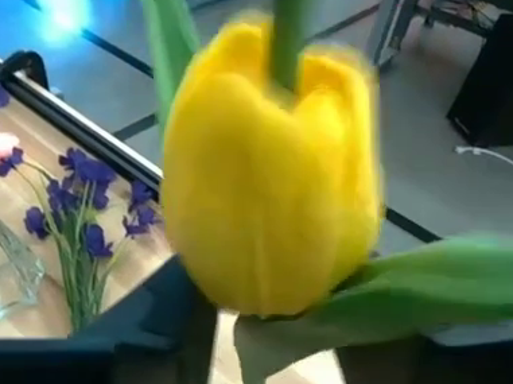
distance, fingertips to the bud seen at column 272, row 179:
5.0 centimetres
